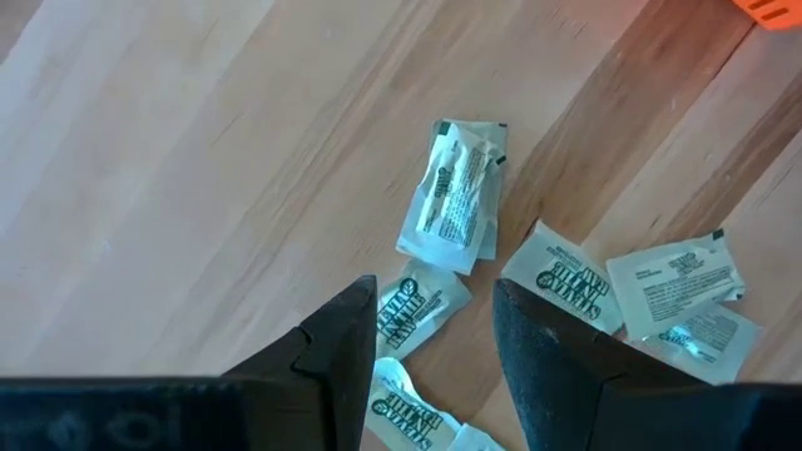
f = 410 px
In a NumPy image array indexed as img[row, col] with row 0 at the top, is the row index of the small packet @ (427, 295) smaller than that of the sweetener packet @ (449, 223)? no
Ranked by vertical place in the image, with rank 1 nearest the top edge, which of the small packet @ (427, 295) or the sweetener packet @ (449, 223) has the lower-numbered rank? the sweetener packet
